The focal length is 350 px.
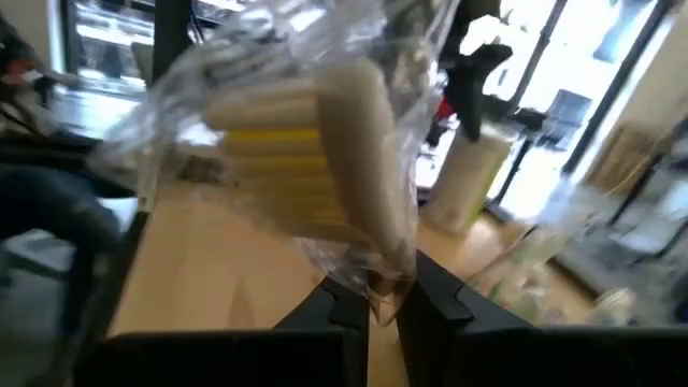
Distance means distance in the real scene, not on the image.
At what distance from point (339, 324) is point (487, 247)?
0.70 metres

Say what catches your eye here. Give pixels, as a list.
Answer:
- wrapped toothbrush [324,161]

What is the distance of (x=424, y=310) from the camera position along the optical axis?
0.07 meters

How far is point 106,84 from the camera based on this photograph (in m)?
3.10

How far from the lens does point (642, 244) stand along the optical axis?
302.8 cm

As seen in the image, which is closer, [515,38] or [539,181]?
[515,38]

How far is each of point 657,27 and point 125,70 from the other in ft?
18.85

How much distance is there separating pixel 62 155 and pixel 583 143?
5616 mm

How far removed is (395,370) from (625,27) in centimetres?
540.4

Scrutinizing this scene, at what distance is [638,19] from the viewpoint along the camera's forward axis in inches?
160.88

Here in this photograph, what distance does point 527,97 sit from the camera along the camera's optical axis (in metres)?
4.35

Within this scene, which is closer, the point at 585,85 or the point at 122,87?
the point at 122,87

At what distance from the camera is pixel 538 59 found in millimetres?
4133

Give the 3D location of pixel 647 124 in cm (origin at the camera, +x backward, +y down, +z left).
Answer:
(-428.8, -85.6, -370.5)

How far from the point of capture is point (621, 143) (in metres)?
4.45

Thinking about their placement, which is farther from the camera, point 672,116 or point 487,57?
point 672,116

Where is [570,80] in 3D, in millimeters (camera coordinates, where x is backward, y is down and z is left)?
(-4337, -1420, -2765)

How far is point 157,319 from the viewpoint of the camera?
34.9 centimetres
